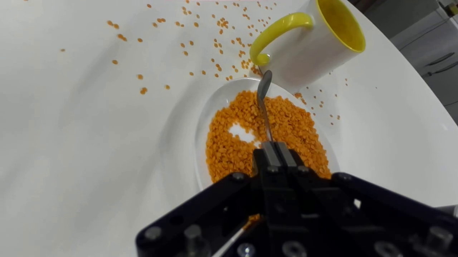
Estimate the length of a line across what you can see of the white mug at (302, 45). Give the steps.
Real size ~ 12.3 cm
Edge pixels: (262, 71), (353, 15)
Apparent size = sqrt((353 - 262)**2 + (71 - 15)**2) = 107 px
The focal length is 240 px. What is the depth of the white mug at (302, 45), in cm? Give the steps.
Distance from the camera = focal length * real size / apparent size = 240 * 12.3 / 107 = 27.6 cm
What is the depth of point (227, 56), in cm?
28.7
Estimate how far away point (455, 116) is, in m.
1.88
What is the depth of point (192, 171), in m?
0.20
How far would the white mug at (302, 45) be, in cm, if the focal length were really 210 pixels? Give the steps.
Distance from the camera = focal length * real size / apparent size = 210 * 12.3 / 107 = 24.1 cm
